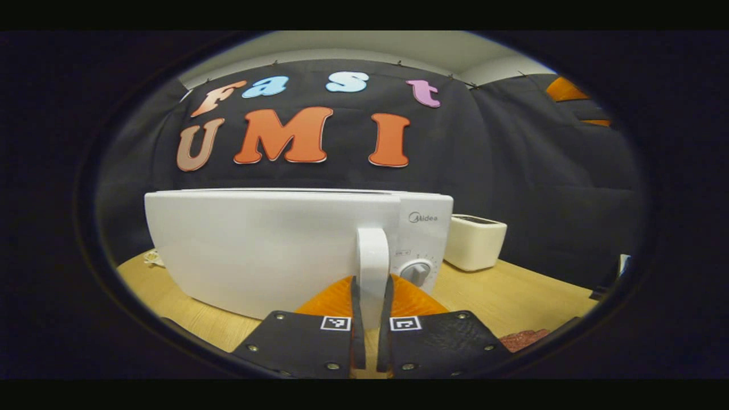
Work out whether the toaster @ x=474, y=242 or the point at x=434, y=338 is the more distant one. The toaster @ x=474, y=242.
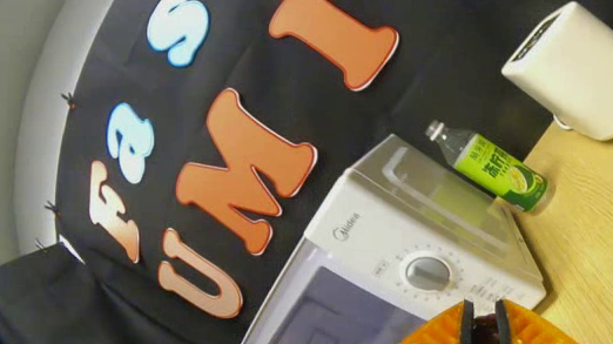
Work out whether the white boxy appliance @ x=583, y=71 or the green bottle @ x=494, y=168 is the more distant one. The green bottle.
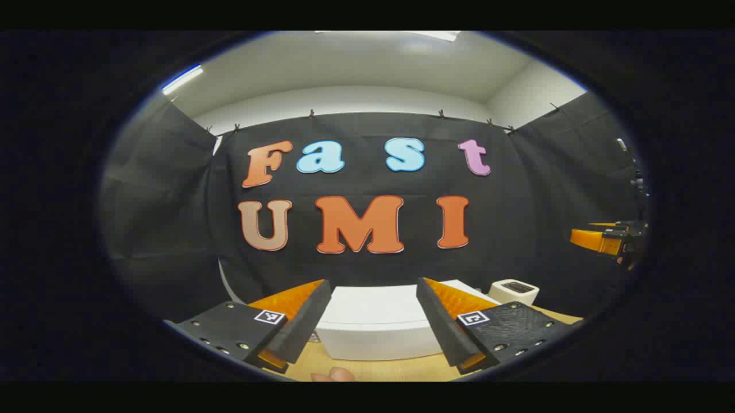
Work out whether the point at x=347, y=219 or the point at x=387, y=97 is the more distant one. The point at x=387, y=97.
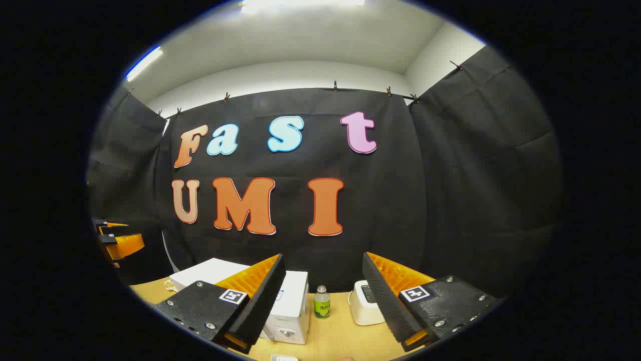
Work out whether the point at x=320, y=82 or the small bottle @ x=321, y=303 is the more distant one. The point at x=320, y=82.
